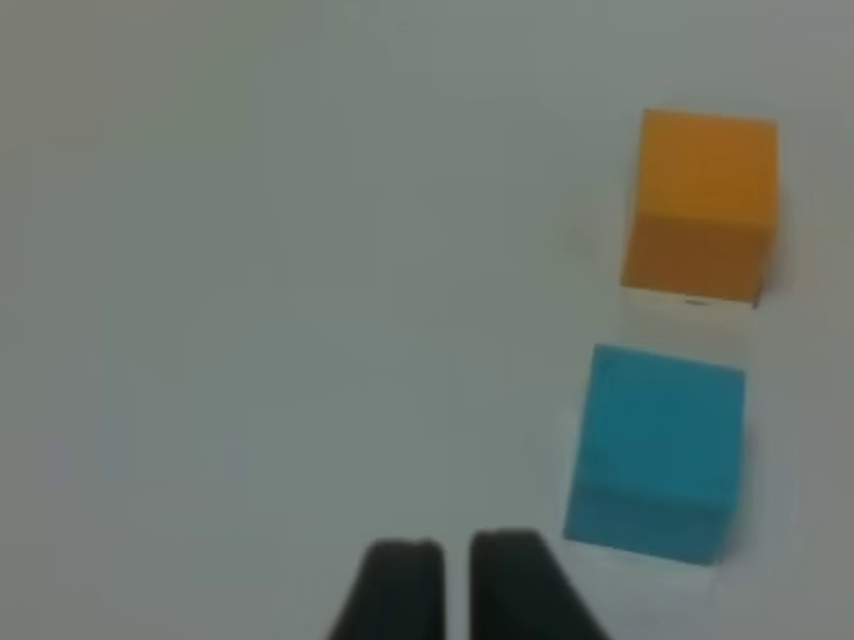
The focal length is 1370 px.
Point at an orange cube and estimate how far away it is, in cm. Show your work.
Location: (704, 222)
Edges: (693, 295), (717, 117)
Apparent size = sqrt((717 - 693)^2 + (295 - 117)^2) = 180 px
True size: about 5.4 cm
Distance = focal length * true size / apparent size = 1370 * 5.4 / 180 = 41.1 cm
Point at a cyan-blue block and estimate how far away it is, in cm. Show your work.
Location: (659, 461)
Edges: (645, 552), (677, 359)
Apparent size = sqrt((677 - 645)^2 + (552 - 359)^2) = 196 px
True size: about 5.3 cm
Distance = focal length * true size / apparent size = 1370 * 5.3 / 196 = 37.0 cm
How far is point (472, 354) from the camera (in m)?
0.41
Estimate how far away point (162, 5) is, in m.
0.49
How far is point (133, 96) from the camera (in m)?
0.47
